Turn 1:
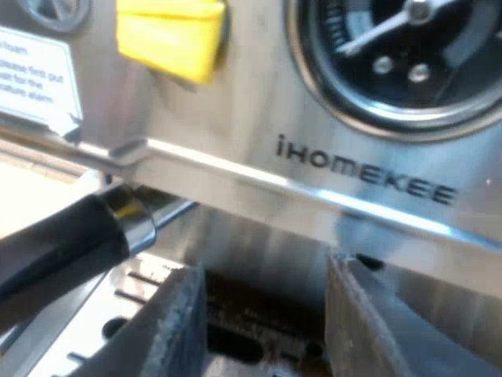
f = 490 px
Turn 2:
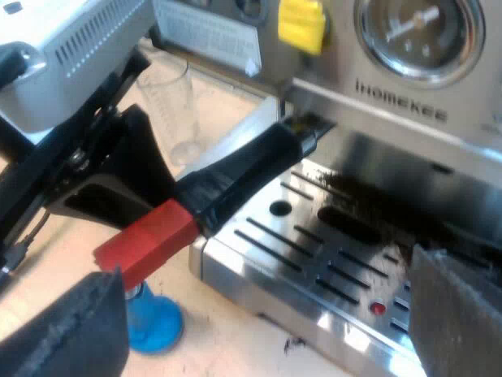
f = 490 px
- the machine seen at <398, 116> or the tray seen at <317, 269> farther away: the tray
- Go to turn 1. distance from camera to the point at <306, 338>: 298 mm
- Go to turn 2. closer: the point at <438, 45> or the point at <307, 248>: the point at <438, 45>
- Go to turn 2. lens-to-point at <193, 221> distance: 250 mm
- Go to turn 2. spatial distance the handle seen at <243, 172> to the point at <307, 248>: 137 mm
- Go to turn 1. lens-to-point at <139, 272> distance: 325 mm
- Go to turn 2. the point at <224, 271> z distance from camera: 393 mm
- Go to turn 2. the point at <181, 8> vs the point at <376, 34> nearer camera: the point at <376, 34>
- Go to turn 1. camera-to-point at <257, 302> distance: 314 mm
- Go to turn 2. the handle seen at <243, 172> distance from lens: 271 mm
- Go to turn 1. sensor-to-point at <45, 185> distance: 468 mm
